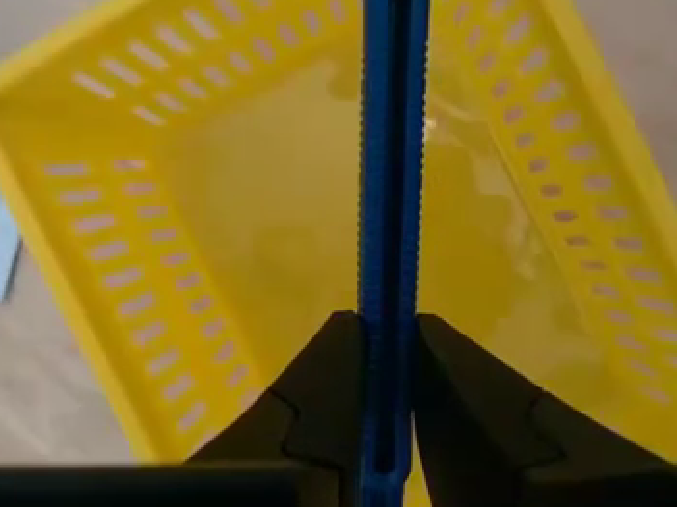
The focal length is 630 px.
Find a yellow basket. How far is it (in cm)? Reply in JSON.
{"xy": [164, 124], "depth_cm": 17.0}
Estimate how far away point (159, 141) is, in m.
0.174
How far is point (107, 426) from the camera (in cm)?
19.0
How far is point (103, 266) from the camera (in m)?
0.138
